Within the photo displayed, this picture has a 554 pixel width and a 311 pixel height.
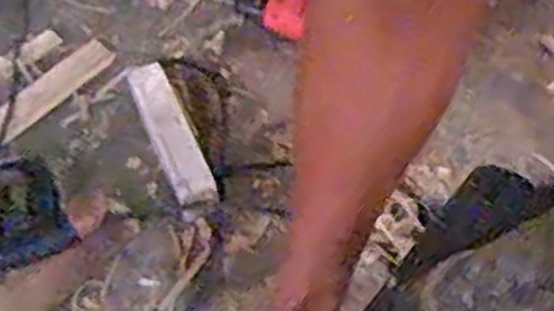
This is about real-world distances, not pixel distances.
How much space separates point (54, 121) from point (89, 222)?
0.18 m

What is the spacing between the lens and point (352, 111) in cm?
94.7

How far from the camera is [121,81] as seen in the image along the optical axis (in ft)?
3.34

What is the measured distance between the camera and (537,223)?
824 mm

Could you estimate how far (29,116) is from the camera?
0.98 m

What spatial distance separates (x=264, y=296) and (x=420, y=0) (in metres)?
0.40

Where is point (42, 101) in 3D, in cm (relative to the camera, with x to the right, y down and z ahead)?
(-27.0, -6.2, 99.8)

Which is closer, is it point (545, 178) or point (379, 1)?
point (545, 178)

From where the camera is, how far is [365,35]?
3.222 ft

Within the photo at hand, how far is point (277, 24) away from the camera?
0.98m

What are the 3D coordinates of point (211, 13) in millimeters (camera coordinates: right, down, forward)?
(-81, -176, 1056)

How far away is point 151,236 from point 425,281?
0.28m

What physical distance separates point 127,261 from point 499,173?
1.288 feet

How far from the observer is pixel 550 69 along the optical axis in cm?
94.7

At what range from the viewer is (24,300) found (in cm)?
82.8

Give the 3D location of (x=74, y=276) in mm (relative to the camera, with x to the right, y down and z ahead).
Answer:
(-201, 121, 845)

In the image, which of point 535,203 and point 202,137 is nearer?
point 535,203

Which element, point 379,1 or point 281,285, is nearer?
point 281,285

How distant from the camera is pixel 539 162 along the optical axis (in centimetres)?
86.2

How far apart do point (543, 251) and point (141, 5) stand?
0.58 m

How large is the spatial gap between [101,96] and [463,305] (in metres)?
0.49
